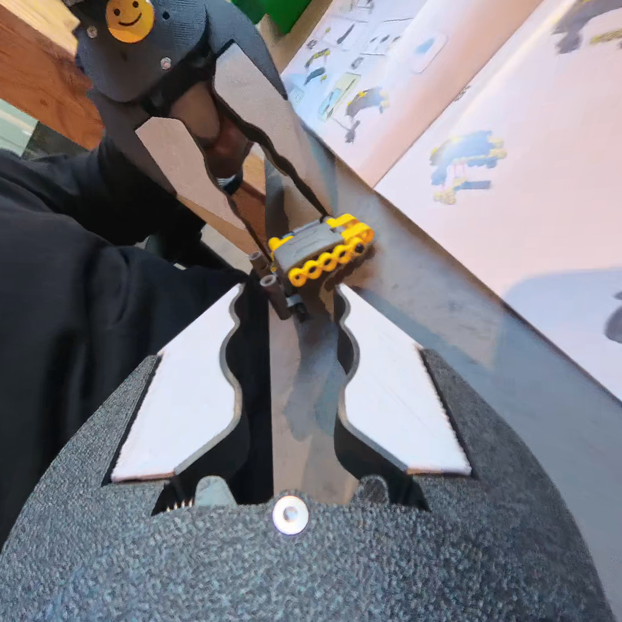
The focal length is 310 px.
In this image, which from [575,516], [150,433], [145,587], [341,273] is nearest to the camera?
[145,587]

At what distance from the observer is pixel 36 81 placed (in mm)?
587

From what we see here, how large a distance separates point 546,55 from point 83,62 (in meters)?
0.21

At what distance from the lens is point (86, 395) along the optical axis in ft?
0.58

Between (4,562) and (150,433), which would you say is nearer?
(4,562)

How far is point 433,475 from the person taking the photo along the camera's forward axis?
0.06 m

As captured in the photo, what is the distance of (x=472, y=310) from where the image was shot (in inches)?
4.76

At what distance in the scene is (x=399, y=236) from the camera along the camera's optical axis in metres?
0.15

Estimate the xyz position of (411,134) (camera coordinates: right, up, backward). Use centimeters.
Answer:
(5.0, 8.8, -16.0)

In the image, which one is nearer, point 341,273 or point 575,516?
point 575,516

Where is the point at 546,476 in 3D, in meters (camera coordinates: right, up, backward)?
(0.048, -0.034, -0.065)

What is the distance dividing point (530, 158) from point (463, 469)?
0.359 ft

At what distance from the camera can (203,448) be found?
0.209ft

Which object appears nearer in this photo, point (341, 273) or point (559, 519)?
point (559, 519)

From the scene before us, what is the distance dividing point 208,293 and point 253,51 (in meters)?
0.16

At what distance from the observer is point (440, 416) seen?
0.247 ft

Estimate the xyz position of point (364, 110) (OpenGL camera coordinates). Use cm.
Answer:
(2.8, 10.8, -17.2)

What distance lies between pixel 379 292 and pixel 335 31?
8.64 inches

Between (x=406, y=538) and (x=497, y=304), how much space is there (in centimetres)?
9.3

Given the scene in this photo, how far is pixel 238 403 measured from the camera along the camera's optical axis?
0.07 m

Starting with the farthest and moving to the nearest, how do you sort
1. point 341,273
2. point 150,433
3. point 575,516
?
point 341,273 > point 575,516 > point 150,433

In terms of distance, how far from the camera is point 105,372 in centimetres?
18.4

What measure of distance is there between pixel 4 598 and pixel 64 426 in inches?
6.42
